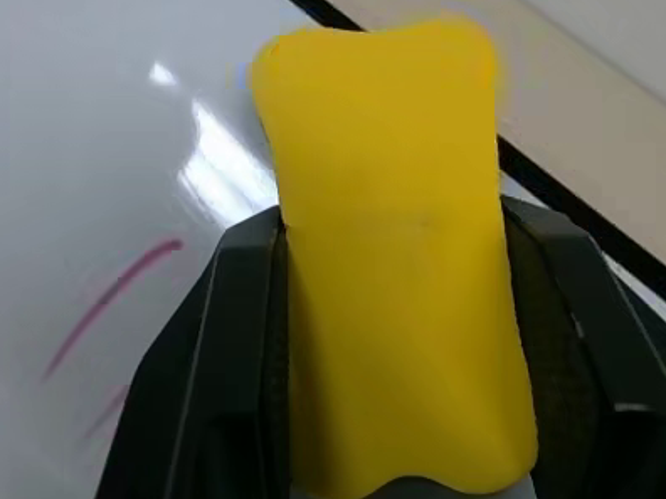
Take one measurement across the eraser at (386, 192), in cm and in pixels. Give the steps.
Real size ≈ 6.0 cm
Opposite edges: (370, 33), (417, 476)
Size in pixels = √((417 − 370)² + (476 − 33)²) = 445 px
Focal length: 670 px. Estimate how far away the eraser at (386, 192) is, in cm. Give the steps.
Depth = focal length × real size ÷ size in pixels = 670 × 6.0 ÷ 445 = 9.0 cm
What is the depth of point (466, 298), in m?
0.084
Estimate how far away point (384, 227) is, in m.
0.087
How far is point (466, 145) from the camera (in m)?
0.090
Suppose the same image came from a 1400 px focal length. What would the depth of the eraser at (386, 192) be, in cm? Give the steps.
Depth = focal length × real size ÷ size in pixels = 1400 × 6.0 ÷ 445 = 18.9 cm
